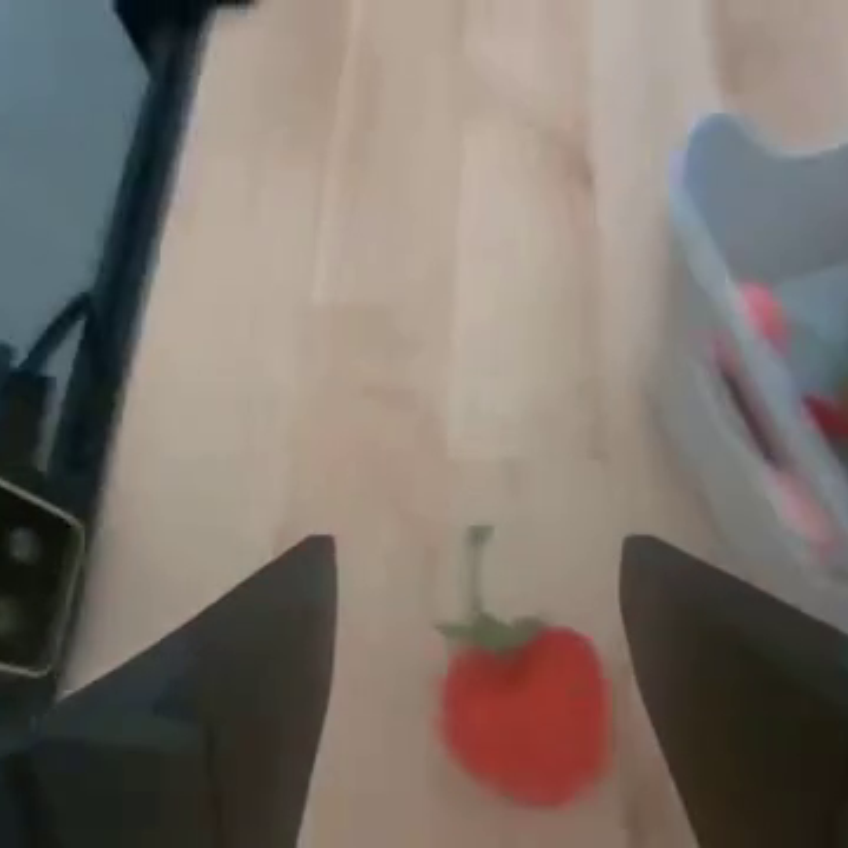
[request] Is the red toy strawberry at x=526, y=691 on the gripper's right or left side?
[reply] right
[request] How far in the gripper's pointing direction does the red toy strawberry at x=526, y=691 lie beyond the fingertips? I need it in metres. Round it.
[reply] 0.04 metres
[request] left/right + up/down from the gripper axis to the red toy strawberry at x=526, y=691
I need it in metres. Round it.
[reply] right by 0.01 metres / down by 0.05 metres
